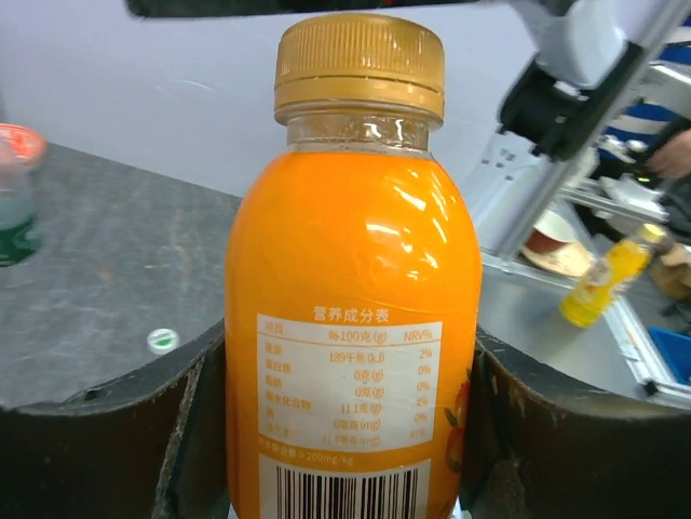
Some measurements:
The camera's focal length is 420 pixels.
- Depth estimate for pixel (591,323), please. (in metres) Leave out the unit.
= 0.808
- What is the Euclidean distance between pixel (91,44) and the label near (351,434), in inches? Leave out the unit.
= 32.9
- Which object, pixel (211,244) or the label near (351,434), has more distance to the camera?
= pixel (211,244)
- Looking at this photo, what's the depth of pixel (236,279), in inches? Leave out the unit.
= 3.6
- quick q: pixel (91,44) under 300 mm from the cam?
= Nope
